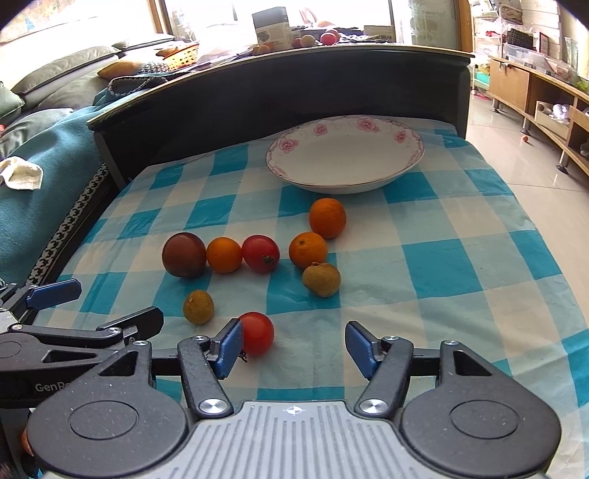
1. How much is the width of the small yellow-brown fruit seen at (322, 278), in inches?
1.0 inches
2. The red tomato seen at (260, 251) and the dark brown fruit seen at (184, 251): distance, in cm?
6.8 centimeters
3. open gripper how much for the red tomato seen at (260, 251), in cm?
3.1 centimeters
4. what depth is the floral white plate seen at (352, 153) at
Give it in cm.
31.7 centimeters
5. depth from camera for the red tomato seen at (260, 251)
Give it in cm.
21.7 centimeters
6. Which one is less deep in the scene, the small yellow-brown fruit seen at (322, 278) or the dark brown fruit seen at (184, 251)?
the small yellow-brown fruit
